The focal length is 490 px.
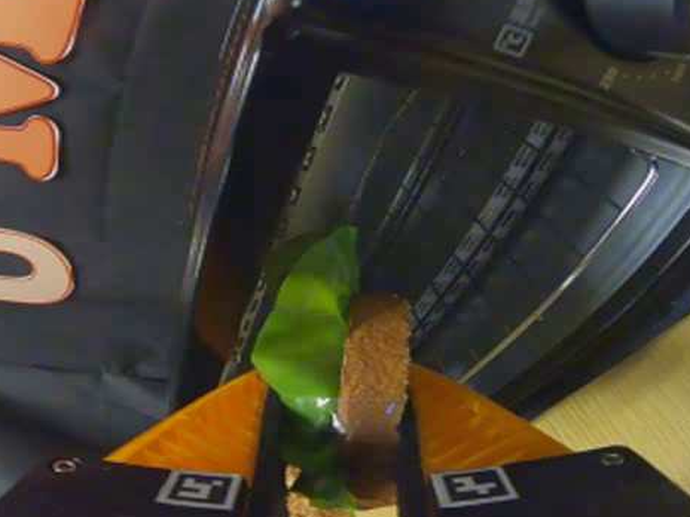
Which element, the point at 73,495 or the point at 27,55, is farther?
the point at 27,55

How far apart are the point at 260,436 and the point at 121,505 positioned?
44mm

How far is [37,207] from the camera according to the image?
606 mm

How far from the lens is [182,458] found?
0.098 meters

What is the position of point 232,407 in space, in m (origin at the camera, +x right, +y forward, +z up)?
(-0.029, 0.121, -0.046)

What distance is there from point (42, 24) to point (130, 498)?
1.884 feet

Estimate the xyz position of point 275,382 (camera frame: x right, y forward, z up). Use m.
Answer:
(-0.018, 0.126, -0.039)

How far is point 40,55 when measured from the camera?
44.0cm

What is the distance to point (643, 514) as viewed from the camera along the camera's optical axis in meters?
0.062

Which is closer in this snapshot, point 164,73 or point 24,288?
point 164,73

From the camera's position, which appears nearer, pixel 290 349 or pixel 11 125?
pixel 290 349

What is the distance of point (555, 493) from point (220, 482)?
0.203 feet

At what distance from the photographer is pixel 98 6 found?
1.381 feet

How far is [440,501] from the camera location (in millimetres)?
76

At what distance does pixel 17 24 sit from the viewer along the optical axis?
15.73 inches

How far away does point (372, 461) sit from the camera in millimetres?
117

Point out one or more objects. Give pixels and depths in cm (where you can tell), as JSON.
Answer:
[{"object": "toaster oven", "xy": [562, 94]}, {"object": "food", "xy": [348, 361], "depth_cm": 12.5}, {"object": "wire rack", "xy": [521, 244]}]
